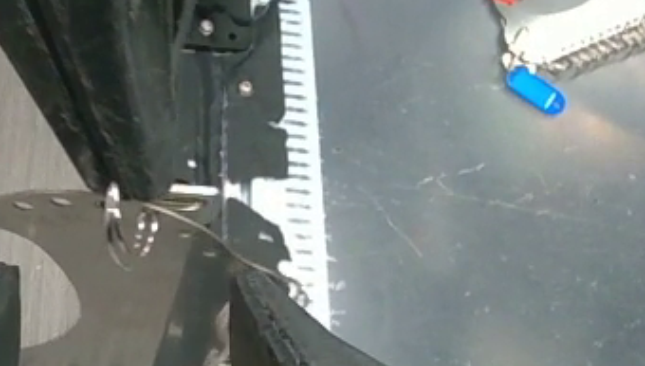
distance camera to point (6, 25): 0.11m.
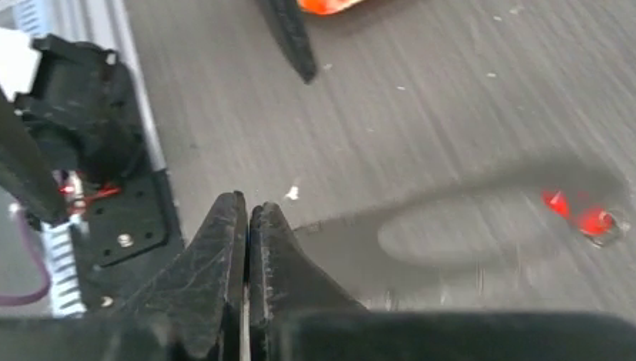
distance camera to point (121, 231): 0.52m.
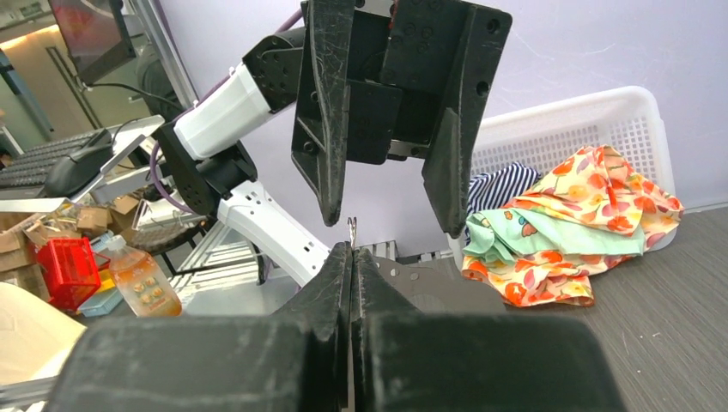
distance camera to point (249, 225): 0.48m.
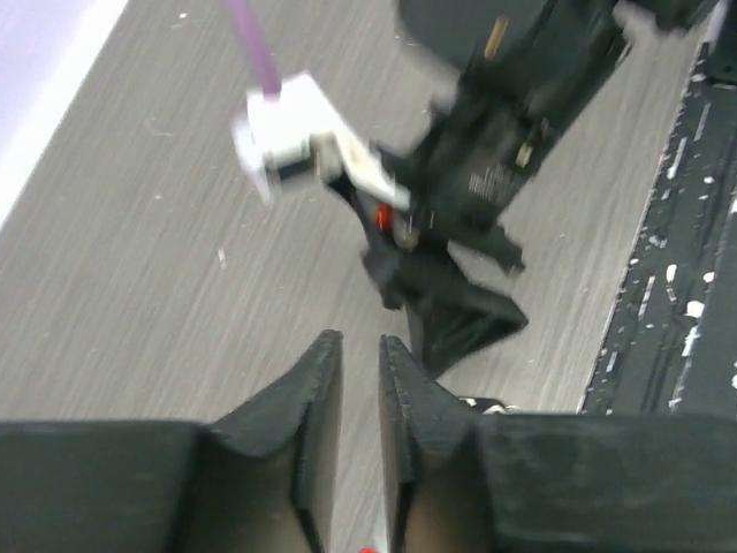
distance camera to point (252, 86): 0.59m.
